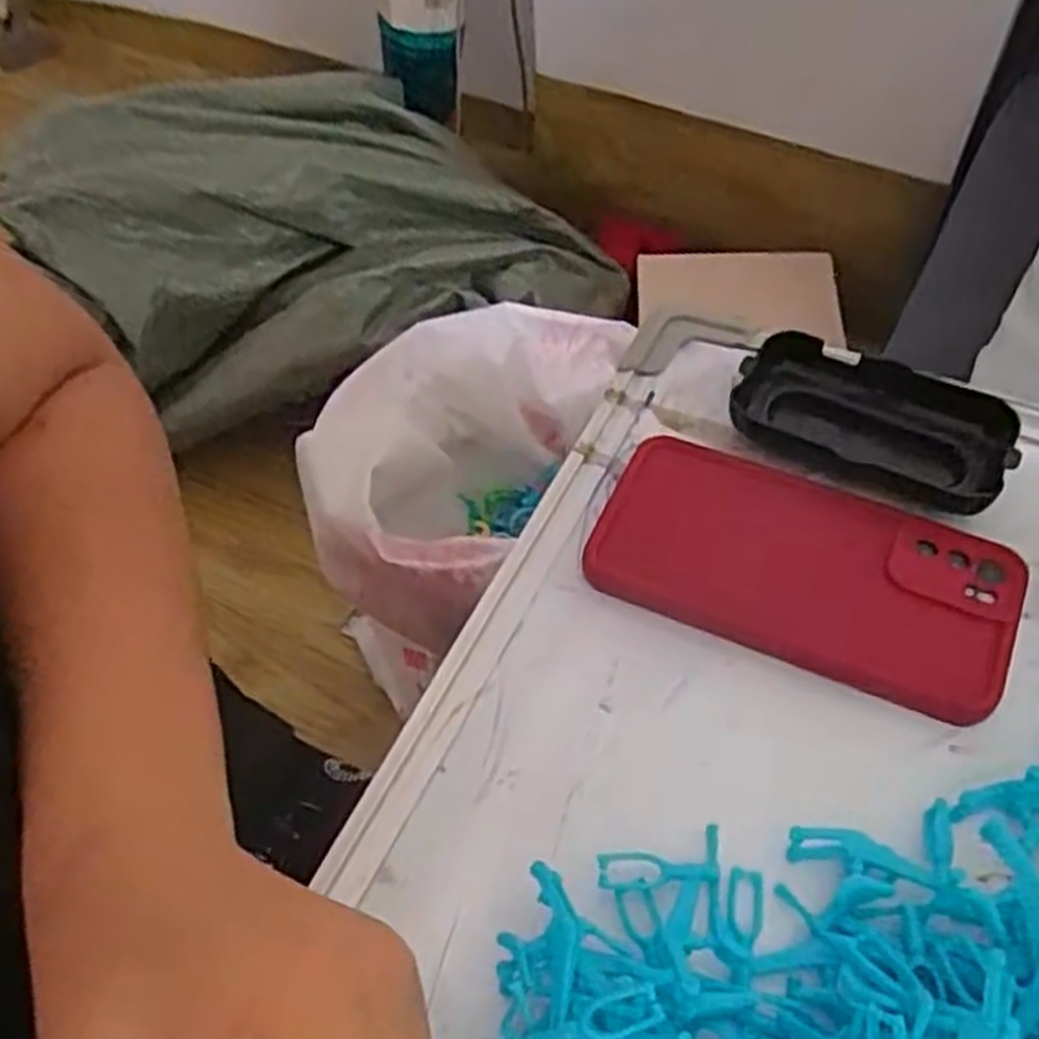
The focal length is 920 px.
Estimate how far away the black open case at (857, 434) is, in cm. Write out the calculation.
Opposite edges: (740, 374), (1019, 464)
Real size ≈ 12.2 cm
Size in the image = √((1019 − 740)² + (464 − 374)²) = 293 px
Depth = focal length × real size ÷ size in the image = 920 × 12.2 ÷ 293 = 38.3 cm
